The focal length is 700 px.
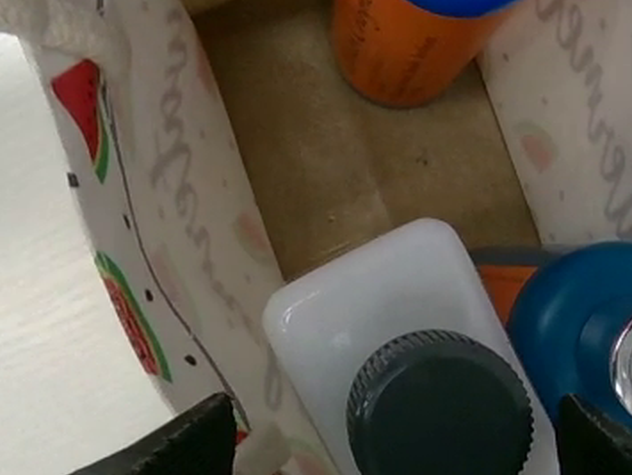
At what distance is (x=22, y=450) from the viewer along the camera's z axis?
301 millimetres

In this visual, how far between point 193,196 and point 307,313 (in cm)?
9.6

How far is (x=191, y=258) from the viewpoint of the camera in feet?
0.68

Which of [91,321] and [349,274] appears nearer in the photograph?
[349,274]

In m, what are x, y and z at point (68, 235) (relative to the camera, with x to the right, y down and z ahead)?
(-0.100, 0.000, 0.303)

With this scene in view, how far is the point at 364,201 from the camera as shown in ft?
0.99

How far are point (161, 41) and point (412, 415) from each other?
13.9 cm

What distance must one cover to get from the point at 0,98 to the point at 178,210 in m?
0.13

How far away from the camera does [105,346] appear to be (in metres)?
0.30

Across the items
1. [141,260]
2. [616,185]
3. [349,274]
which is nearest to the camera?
[349,274]

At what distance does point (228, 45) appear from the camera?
0.30m

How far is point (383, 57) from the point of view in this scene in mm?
232

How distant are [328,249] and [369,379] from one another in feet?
0.58

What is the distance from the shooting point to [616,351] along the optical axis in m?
0.14

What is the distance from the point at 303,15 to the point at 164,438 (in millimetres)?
222

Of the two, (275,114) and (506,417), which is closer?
(506,417)

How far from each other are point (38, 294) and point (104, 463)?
21.2cm

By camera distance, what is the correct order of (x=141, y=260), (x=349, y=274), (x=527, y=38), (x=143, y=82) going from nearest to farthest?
(x=349, y=274) < (x=141, y=260) < (x=143, y=82) < (x=527, y=38)

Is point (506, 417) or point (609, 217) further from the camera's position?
point (609, 217)

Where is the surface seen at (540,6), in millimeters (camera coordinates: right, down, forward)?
(74, -77, 232)

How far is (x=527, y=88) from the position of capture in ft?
0.86

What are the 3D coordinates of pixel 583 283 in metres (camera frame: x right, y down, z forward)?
(0.066, 0.011, 0.166)

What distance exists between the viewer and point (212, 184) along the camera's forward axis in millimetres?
248
